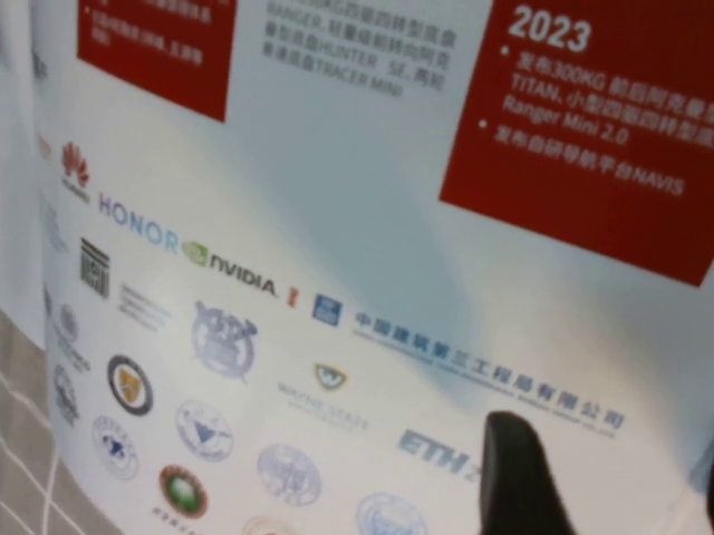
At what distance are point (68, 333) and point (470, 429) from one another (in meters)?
0.112

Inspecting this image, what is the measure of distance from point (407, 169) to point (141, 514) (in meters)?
0.130

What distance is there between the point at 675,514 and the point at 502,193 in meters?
0.065

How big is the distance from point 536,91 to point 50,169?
118 mm

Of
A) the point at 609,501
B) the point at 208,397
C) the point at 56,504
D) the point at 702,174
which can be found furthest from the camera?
the point at 56,504

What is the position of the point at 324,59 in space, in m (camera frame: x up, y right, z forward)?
(0.039, -0.005, 0.118)

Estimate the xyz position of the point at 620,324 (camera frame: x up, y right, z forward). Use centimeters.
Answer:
(-0.7, 4.4, 11.3)

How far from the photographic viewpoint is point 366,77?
116 mm

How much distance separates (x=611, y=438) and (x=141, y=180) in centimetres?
10.8

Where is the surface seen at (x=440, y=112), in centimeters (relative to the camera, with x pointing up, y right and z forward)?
(2.9, 1.4, 11.3)

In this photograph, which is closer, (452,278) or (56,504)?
(452,278)

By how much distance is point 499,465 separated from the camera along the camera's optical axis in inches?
3.72

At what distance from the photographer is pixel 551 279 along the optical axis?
0.378ft

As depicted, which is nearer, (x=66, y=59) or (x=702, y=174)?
(x=702, y=174)

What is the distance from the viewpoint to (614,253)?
0.359ft

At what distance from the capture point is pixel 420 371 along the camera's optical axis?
132mm

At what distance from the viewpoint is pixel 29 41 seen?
161mm

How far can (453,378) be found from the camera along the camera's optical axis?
0.130 metres

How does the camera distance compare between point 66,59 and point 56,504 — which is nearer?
point 66,59

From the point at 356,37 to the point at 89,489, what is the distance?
6.15 inches

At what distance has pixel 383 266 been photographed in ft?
0.418

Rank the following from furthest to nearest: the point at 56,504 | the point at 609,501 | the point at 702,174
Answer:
the point at 56,504 → the point at 609,501 → the point at 702,174

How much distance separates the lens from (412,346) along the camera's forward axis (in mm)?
131
